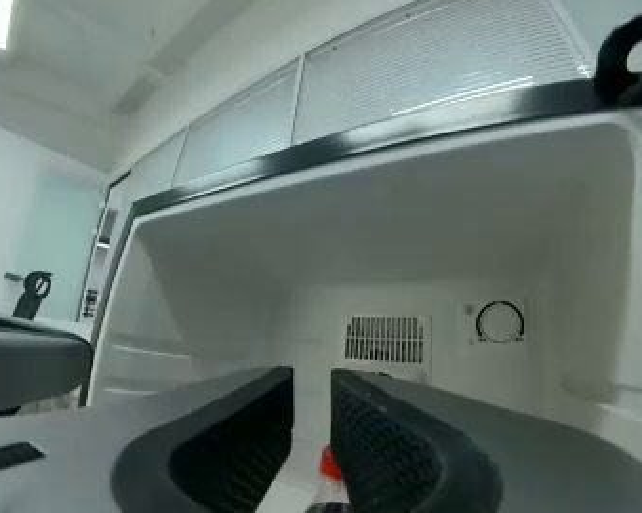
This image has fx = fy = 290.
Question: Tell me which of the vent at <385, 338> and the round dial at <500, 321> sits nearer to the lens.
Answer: The round dial is closer.

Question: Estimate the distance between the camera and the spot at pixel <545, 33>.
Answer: About 0.598 metres from the camera.

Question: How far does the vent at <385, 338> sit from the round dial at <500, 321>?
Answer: About 0.118 metres, straight-line.

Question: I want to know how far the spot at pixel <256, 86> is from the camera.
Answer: Depth: 1.437 metres.

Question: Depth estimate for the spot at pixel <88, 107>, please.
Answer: About 2.734 metres from the camera.

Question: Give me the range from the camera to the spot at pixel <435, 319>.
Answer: Its depth is about 0.283 metres.

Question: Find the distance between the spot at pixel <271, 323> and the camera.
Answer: The depth is 0.390 metres.

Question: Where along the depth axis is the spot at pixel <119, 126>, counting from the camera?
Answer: Close to 3.074 metres.

